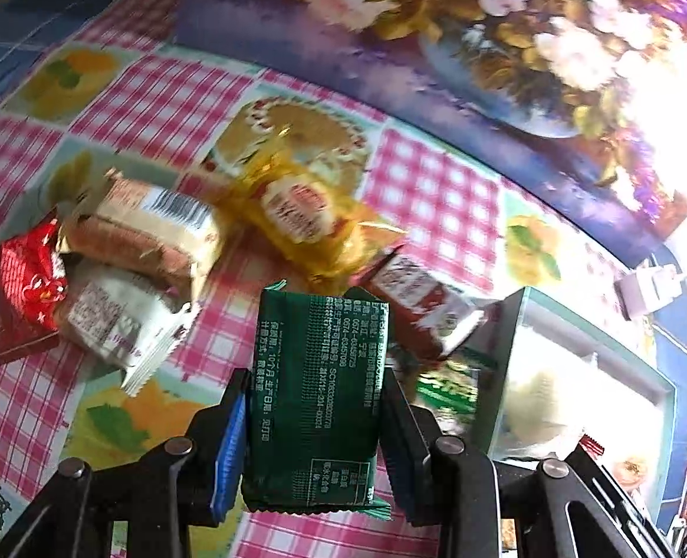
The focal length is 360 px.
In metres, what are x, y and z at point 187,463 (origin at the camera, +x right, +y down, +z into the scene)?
(-0.035, 0.042, 0.069)

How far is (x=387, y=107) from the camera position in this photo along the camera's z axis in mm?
301

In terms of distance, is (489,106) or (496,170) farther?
(496,170)

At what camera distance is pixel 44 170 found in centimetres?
19.6

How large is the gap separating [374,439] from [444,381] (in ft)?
0.379

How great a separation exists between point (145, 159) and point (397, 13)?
229 mm

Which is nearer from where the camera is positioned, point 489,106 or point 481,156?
point 489,106

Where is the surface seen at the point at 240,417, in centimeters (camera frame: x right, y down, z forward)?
(-2.9, 3.9, 9.4)

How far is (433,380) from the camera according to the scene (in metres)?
0.203

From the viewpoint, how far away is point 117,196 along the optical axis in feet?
0.548

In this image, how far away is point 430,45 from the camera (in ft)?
0.816

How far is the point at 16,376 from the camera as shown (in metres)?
0.147

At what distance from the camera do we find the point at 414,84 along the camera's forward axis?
0.279m

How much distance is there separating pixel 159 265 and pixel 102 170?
0.113 m

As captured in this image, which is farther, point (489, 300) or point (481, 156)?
point (481, 156)

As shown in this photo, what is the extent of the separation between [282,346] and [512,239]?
25.9 cm

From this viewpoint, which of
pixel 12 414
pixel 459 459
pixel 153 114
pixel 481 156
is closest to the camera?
pixel 459 459

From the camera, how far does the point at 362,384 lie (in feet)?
0.342

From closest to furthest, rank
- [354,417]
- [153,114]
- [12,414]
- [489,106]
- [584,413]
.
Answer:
[354,417] → [12,414] → [584,413] → [153,114] → [489,106]

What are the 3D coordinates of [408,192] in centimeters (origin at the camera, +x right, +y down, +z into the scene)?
(5.2, -6.8, 27.6)

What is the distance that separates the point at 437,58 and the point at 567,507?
1.014ft

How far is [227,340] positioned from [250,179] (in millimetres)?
93

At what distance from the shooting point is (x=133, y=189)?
0.569 ft
